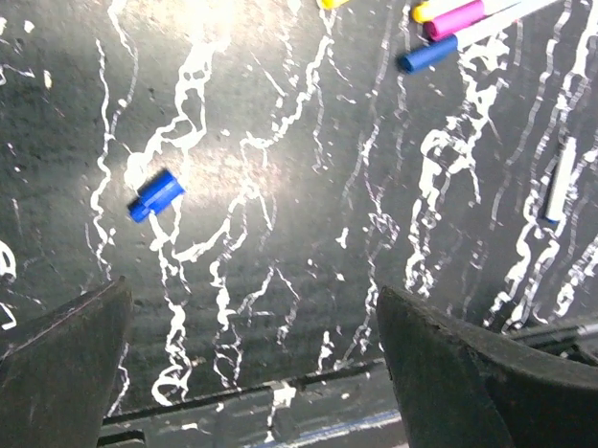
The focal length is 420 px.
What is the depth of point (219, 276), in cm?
28.9
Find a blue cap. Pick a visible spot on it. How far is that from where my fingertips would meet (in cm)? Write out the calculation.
Where the fingertips would meet: at (251, 286), depth ≈ 14.9 cm
Blue cap: at (429, 55), depth ≈ 26.9 cm
Ahead = object depth - fingertip depth = 26.9 - 14.9 = 12.0 cm
Right of the fingertips ≈ 11.5 cm
Down from the fingertips ≈ -13.6 cm
Straight-line distance = sqrt(ahead^2 + right^2 + down^2) = sqrt(12.0^2 + 11.5^2 + (-13.6)^2) = 21.5 cm
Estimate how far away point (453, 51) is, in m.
0.28
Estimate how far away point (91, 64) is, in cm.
21.0
